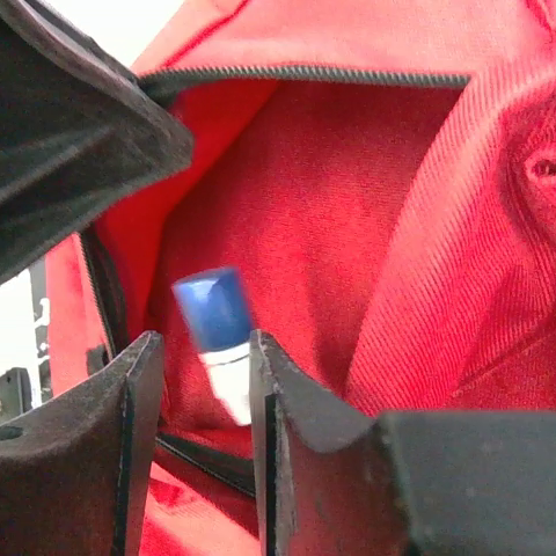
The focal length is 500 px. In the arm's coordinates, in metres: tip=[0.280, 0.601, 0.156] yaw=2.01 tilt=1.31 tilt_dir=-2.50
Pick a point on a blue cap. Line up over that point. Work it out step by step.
Blue cap: pixel (214, 319)
Going straight down, the gripper lands at: (203, 342)
Gap right in the image ≈ 0.001 m
Gap up in the image ≈ 0.009 m
Image right, in the arm's axes = (cos(yaw), sin(yaw)) = (cos(2.01), sin(2.01)) = (-0.425, 0.905)
Image up, in the arm's axes = (-sin(yaw), cos(yaw)) = (-0.905, -0.425)
Move = gap right × image right + gap up × image up = 0.001 × (-0.425, 0.905) + 0.009 × (-0.905, -0.425) = (-0.009, -0.003) m
New position = tip + move = (0.280, 0.601) + (-0.009, -0.003) = (0.271, 0.598) m
Length of the move = √((-0.009)² + (-0.003)²) = 0.009 m
Lined up before moving (within 0.02 m)? 0.009 < 0.02, so yes
